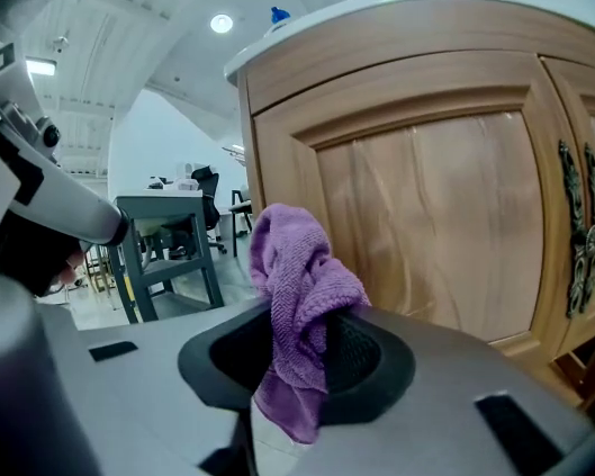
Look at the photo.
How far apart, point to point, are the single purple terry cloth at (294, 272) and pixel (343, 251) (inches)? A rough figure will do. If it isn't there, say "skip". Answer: The distance is about 2 inches.
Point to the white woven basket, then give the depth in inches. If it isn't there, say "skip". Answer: skip
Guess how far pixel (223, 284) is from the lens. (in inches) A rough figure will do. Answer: Depth: 35 inches.
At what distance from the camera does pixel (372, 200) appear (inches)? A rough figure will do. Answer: Pixel (372, 200) sits about 4 inches away.
